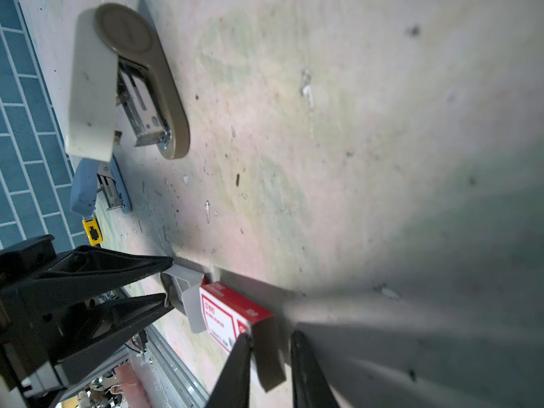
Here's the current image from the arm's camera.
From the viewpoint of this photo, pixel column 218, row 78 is ninety-two millimetres away.
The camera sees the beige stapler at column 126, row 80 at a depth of one hundred eight millimetres.
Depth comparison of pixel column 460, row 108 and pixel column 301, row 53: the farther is pixel column 301, row 53.
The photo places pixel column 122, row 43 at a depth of one hundred five millimetres.
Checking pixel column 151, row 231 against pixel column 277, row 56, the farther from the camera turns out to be pixel column 151, row 231.
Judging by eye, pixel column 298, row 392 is seventy-seven millimetres from the camera.
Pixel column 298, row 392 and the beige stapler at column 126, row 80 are one hundred forty-one millimetres apart.
